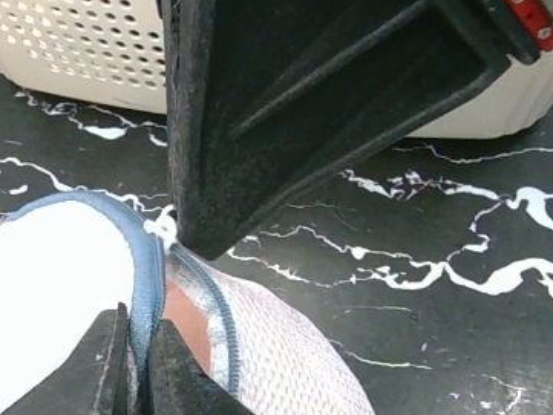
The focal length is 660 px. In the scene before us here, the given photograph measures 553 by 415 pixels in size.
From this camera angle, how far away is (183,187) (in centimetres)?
15.2

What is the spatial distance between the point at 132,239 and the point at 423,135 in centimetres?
24.4

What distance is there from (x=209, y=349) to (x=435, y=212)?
0.763ft

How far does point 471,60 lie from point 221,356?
83 mm

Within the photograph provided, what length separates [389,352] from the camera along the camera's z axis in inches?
13.02

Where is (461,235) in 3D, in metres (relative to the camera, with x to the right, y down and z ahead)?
(0.092, 0.015, 0.360)

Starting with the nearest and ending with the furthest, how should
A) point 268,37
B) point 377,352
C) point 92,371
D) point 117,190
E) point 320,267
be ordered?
point 92,371, point 268,37, point 377,352, point 320,267, point 117,190

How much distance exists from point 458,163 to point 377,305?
0.093m

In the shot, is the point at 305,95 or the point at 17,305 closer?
the point at 305,95

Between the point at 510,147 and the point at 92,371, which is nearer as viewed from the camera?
the point at 92,371

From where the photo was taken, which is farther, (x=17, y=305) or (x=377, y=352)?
(x=377, y=352)

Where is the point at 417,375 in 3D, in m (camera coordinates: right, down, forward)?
(0.065, 0.080, 0.326)

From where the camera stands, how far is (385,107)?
0.149m

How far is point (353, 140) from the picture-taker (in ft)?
0.499

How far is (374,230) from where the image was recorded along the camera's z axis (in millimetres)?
362

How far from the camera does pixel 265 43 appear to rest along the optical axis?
0.137m

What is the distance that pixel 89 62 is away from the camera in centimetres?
35.9

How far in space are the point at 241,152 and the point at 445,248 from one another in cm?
22.8

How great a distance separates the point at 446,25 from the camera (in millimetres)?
132

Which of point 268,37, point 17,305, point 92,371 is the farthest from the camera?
point 17,305

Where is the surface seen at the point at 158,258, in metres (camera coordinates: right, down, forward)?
(-0.028, 0.012, 0.157)

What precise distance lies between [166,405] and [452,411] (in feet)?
0.832

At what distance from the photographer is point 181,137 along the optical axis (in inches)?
5.72
